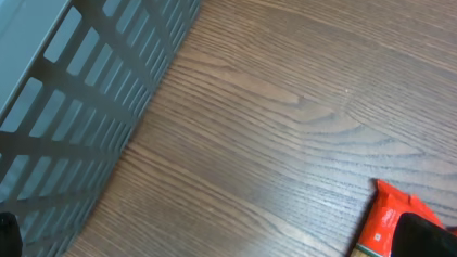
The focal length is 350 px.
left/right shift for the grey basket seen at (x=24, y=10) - 6 cm left.
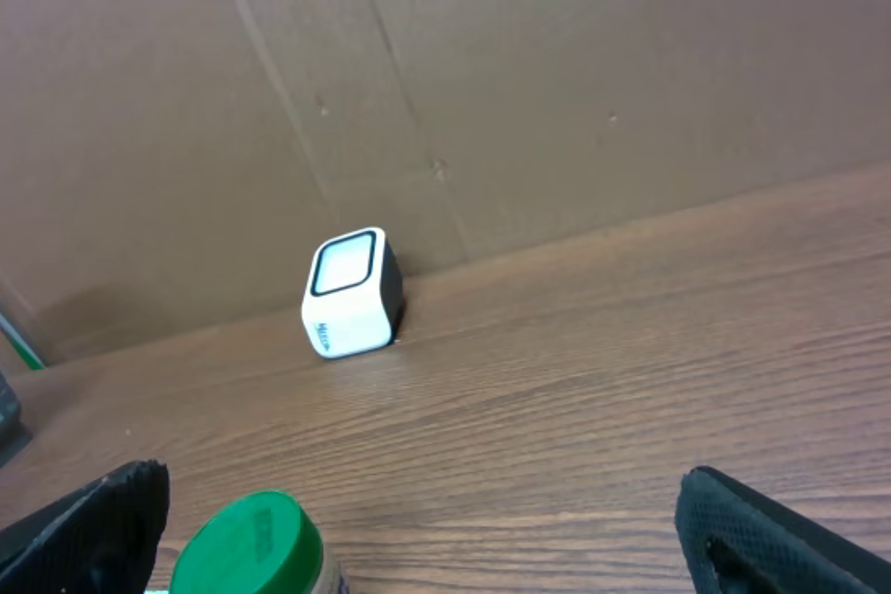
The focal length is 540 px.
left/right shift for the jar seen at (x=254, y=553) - 8 cm left.
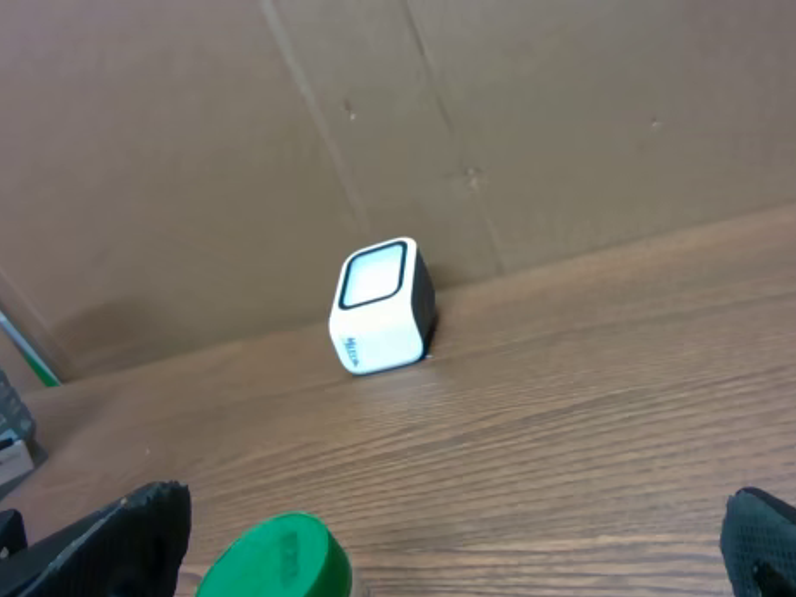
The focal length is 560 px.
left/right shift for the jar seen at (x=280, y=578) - 8 cm left.
